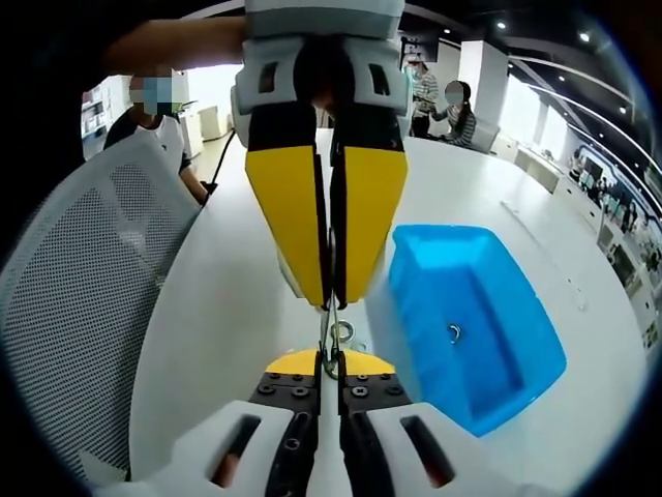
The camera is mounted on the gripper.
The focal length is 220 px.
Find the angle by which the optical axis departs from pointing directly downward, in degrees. 47 degrees.
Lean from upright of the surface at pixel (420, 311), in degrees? 0 degrees.
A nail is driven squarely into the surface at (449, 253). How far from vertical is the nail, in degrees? 83 degrees.
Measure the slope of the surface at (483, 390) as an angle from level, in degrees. 1 degree.
